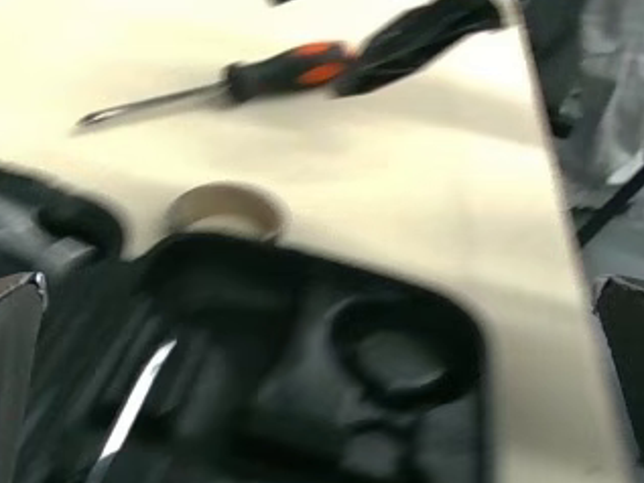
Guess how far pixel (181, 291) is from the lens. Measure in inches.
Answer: 12.4 in
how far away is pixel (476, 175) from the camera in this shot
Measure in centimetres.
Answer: 43.8 cm
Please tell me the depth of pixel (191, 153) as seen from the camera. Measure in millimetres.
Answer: 414 mm
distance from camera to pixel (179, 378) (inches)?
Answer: 10.7 in
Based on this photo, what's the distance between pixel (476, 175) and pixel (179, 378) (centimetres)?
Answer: 22.6 cm
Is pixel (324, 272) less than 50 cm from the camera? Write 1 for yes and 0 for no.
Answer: 1
